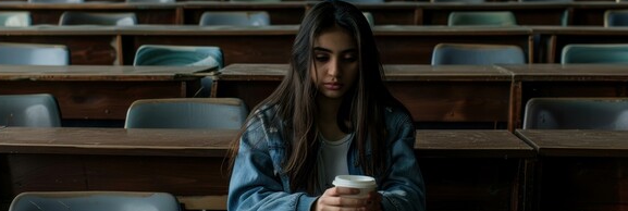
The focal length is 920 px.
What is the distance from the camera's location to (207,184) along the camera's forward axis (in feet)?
8.30

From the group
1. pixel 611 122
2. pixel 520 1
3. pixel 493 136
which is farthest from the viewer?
pixel 520 1

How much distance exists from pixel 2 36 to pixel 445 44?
235 cm

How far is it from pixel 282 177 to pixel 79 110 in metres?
2.02

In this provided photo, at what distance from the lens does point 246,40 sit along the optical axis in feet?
16.2

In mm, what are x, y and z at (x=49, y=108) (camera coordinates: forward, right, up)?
(3046, -867, -9)

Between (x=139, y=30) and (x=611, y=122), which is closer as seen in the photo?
(x=611, y=122)

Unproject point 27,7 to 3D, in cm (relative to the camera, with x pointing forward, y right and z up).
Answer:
(645, -199, 68)

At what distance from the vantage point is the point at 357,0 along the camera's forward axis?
7528 mm

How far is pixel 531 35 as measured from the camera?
4834 millimetres

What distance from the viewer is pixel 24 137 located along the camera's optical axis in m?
2.50

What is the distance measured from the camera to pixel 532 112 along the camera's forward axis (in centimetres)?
302

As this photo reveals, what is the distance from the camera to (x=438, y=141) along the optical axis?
2465 millimetres

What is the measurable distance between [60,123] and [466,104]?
5.25 feet

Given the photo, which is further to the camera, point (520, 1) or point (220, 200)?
point (520, 1)

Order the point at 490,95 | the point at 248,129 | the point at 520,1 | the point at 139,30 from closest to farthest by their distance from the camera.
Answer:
the point at 248,129, the point at 490,95, the point at 139,30, the point at 520,1

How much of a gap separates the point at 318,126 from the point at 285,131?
0.07 m

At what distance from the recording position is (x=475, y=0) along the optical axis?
7822 mm

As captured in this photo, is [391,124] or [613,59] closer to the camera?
[391,124]

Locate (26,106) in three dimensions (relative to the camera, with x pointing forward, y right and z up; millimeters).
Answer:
(3061, -946, -2)

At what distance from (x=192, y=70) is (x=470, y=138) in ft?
4.99

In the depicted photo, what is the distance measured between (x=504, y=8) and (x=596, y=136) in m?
3.93

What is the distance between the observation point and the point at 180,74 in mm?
3576
